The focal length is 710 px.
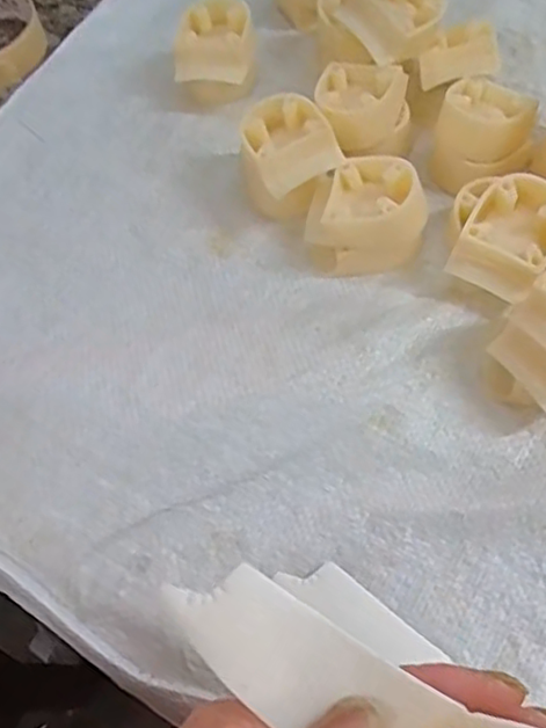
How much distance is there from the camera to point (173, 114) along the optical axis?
1.572 ft

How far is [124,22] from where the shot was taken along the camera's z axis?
520 millimetres

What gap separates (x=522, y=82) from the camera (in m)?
0.463

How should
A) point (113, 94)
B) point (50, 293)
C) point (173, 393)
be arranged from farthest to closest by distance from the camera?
point (113, 94) → point (50, 293) → point (173, 393)

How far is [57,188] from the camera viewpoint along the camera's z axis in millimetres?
454

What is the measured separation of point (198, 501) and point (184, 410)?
0.044 m

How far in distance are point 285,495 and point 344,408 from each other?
0.167 feet

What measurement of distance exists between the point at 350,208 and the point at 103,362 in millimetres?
153

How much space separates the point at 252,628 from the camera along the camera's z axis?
0.578 ft

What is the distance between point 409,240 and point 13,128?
0.280 meters

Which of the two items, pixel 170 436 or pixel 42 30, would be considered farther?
pixel 42 30

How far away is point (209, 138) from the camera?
1.525ft

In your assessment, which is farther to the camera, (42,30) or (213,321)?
(42,30)

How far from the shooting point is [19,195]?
449 millimetres

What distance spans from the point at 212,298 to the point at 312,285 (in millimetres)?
56

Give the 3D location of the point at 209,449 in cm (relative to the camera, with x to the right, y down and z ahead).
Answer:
(-3.1, 4.1, 34.3)

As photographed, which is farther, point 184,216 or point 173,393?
point 184,216

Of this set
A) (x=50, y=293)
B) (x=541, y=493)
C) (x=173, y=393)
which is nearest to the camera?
(x=541, y=493)

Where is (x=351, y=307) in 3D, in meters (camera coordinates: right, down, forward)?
(0.042, -0.030, 0.382)

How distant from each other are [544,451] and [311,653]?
0.204 meters

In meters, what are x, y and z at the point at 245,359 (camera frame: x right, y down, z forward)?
(-0.014, -0.002, 0.365)

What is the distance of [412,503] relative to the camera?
1.078 ft

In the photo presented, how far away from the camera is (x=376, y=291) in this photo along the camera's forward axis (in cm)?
38.7
